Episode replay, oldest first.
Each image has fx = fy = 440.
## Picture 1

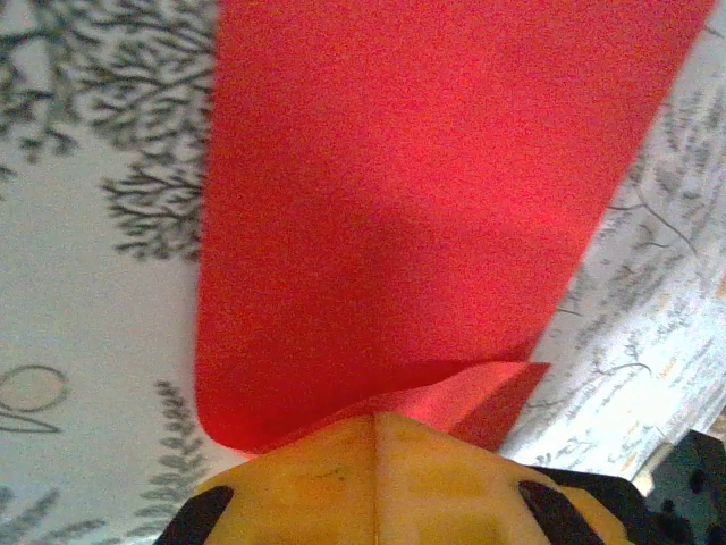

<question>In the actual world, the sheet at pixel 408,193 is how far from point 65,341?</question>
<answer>about 54mm</answer>
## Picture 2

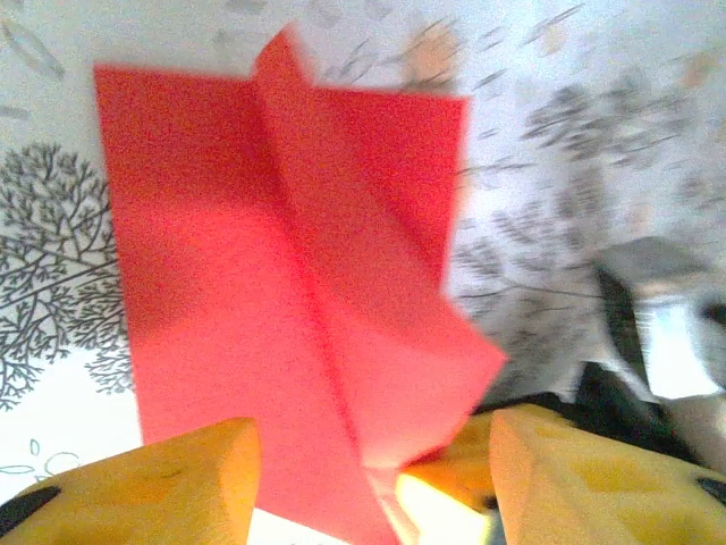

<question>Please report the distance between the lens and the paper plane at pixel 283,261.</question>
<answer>about 121mm</answer>
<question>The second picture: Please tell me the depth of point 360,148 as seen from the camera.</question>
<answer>about 122mm</answer>
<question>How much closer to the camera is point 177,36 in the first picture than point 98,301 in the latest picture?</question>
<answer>56mm</answer>
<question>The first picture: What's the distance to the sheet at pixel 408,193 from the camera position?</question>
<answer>about 74mm</answer>
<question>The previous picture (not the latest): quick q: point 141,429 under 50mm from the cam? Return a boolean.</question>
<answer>false</answer>
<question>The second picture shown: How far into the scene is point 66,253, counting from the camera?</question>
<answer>about 97mm</answer>
